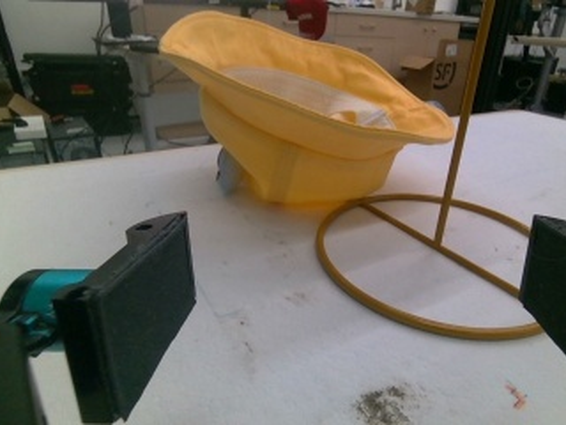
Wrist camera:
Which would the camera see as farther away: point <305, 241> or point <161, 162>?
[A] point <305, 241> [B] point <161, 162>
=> B
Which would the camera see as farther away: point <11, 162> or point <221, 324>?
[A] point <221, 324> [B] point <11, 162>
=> B
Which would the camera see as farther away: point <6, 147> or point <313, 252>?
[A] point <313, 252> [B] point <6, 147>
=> B
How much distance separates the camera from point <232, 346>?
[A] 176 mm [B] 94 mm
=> A
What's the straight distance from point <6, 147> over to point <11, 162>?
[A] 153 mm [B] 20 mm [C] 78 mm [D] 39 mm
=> C
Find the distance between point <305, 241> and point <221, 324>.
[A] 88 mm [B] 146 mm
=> A
